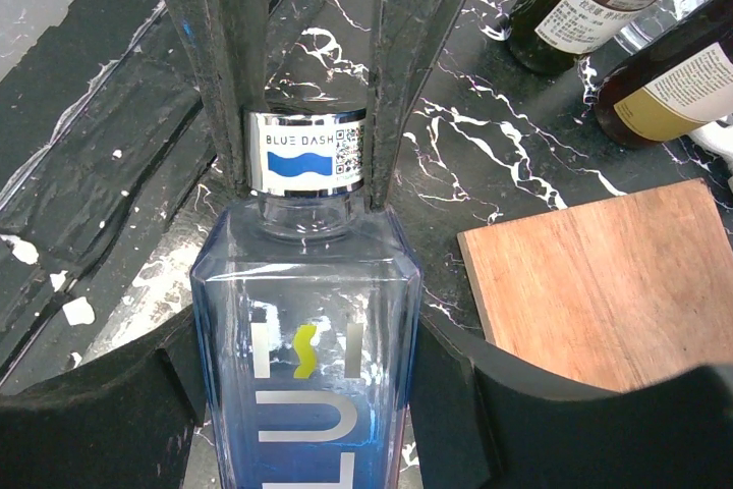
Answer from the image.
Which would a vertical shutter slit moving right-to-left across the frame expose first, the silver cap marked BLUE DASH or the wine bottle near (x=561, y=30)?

the wine bottle

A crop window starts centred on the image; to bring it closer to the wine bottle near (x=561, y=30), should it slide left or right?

right

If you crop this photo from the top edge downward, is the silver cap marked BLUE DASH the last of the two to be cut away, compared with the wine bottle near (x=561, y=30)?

yes

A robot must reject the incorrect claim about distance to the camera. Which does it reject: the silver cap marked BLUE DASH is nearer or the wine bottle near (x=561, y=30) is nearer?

the wine bottle is nearer

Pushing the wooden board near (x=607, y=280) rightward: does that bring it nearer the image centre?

no

